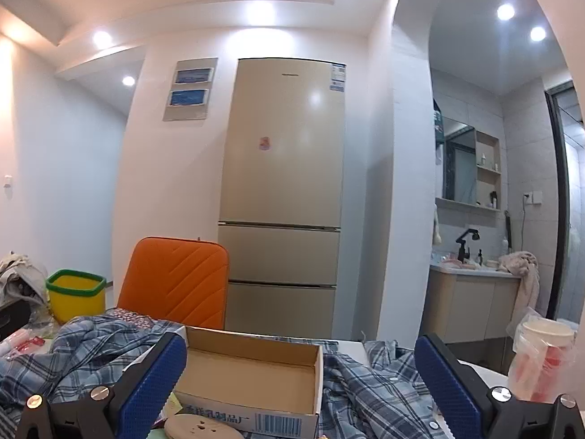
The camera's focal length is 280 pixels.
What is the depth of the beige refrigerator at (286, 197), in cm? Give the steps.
True span ≈ 50.5 cm
Endpoints: (221, 193), (340, 201)
Apparent span = √((340 - 221)² + (201 - 193)²) = 119 px
Distance from the camera = focal length · true span / apparent span = 280 · 50.5 / 119 = 118.8 cm
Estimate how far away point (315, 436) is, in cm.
24.8
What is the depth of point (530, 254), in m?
1.321
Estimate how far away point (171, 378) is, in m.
0.087
